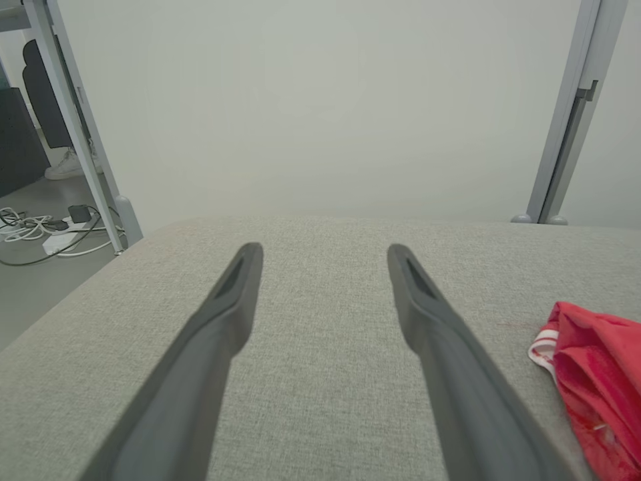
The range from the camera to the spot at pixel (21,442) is 20.7 centimeters.
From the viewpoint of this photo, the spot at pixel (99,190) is 102.2 centimeters away.
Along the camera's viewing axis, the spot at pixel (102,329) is 29.1 centimeters out.
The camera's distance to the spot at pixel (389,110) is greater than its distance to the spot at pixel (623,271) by 33.6 centimeters.
